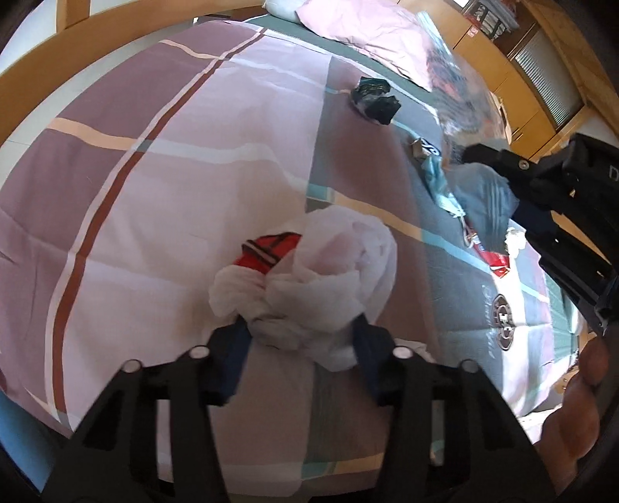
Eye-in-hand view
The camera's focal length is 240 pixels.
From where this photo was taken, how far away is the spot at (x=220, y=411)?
I'd say 9.6 centimetres.
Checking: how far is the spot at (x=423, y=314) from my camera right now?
17.1 centimetres, roughly.
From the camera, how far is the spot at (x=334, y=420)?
Depth: 11.4 centimetres.
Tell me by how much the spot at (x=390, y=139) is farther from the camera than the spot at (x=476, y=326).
Close to 8.0 centimetres.
